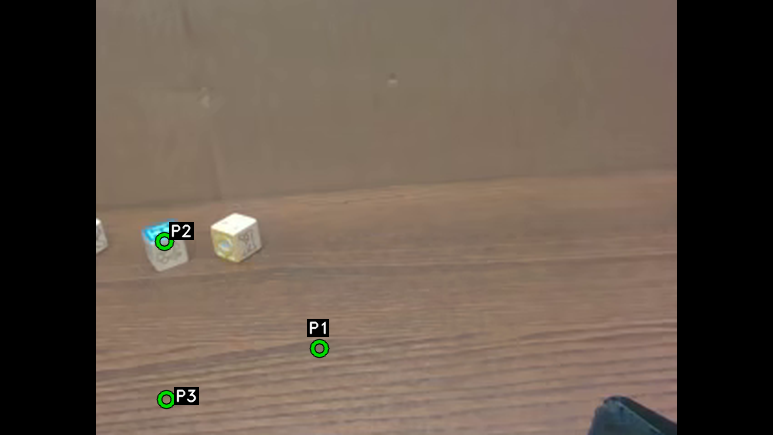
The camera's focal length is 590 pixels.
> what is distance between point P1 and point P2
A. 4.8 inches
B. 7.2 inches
B
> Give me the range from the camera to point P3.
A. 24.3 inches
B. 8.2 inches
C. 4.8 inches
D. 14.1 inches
D
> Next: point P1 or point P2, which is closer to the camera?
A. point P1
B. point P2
A
